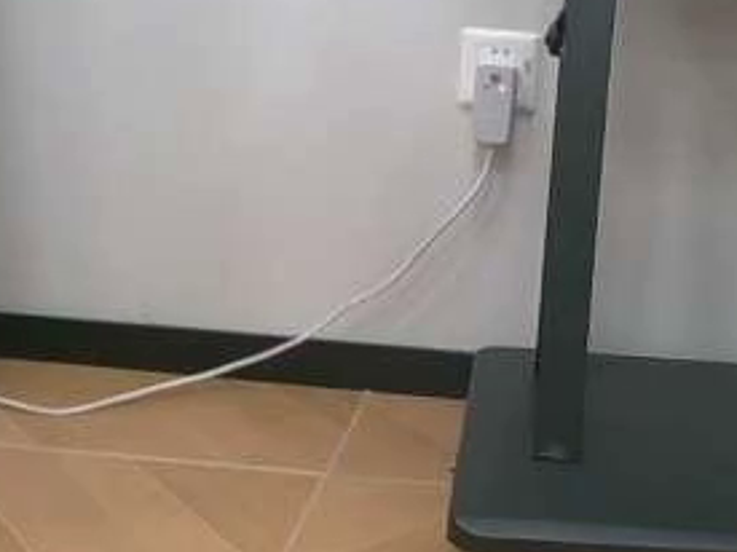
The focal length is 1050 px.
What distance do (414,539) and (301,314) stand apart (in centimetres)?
41.4

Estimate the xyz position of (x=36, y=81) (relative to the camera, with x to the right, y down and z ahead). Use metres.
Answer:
(-0.369, -0.217, 1.286)

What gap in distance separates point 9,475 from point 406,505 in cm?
38.4

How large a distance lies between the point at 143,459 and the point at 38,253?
1.167 feet

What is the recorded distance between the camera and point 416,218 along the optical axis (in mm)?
1236

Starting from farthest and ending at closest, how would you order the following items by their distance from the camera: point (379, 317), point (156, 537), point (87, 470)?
1. point (379, 317)
2. point (87, 470)
3. point (156, 537)

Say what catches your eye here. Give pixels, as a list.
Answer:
- white cable [322, 322]

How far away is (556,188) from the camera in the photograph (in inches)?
35.27

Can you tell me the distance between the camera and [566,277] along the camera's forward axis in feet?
2.939

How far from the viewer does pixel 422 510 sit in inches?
39.63

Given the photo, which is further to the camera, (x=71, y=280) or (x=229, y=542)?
(x=71, y=280)

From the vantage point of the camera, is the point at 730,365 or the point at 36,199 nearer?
the point at 730,365

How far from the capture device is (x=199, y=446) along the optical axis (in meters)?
1.138

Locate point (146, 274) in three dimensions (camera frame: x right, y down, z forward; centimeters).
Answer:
(-26.1, 0.1, 132.2)

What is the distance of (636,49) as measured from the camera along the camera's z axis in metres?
1.139

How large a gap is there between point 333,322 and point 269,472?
0.846ft

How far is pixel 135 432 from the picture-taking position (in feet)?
3.825

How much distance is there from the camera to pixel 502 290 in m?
1.237
